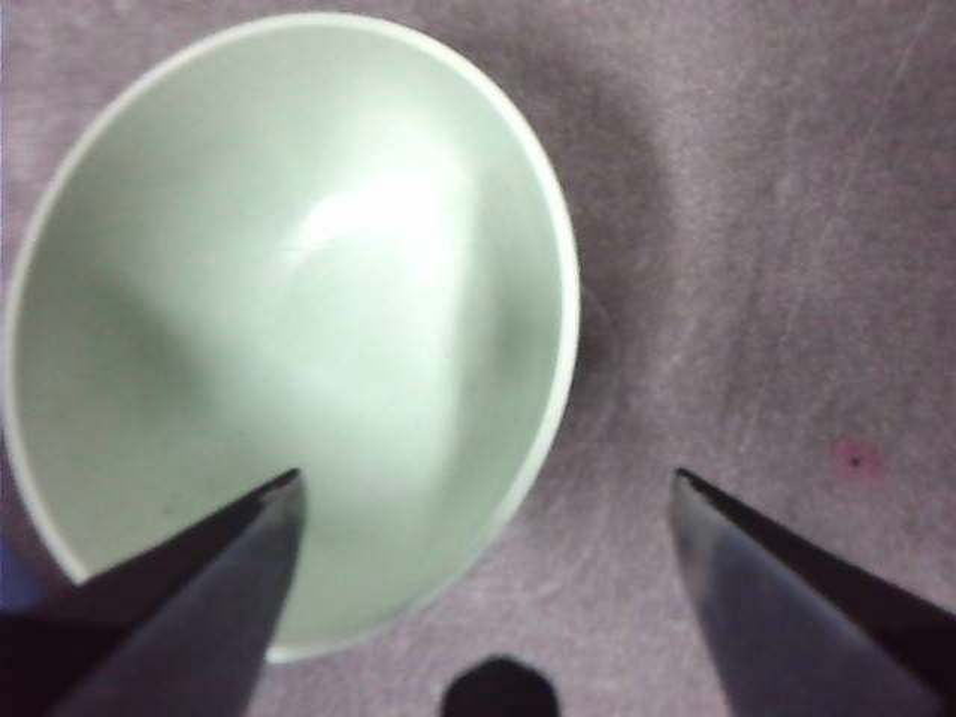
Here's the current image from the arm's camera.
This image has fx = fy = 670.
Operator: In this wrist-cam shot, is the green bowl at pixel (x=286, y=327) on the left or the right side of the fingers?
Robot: Left.
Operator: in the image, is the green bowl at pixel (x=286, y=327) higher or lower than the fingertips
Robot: Higher.
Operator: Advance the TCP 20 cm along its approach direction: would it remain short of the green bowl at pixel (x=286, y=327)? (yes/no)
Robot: No.
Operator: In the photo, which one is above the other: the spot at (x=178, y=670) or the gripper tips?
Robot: The gripper tips.
